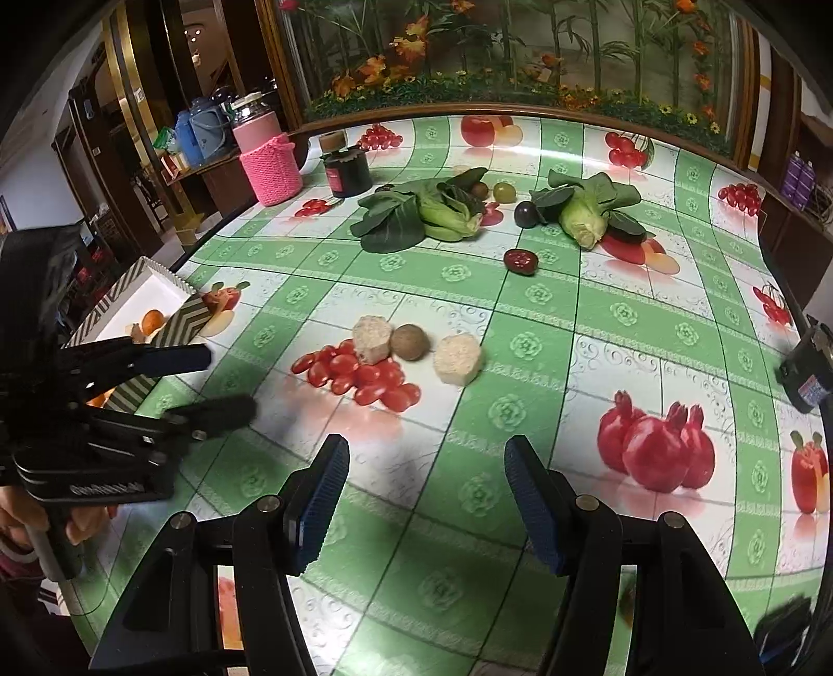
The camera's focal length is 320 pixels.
Starting above the dark plum, does the gripper need to move right in the image to reach the pink knit-covered jar near (268, 161)? No.
Suppose the dark jar near (348, 172) is dragged straight away from the red-brown fruit near (521, 260). Which way does it move in the camera's view, right or left? Left.
If you edit the photo so the dark plum and the dark jar near (348, 172) trade places, would the dark plum then be on the right or left of the dark jar near (348, 172)? Left.
Suppose a person claims the pink knit-covered jar near (268, 161) is closer to the lens than the brown round fruit near (410, 342). Is that person right or wrong? Wrong.
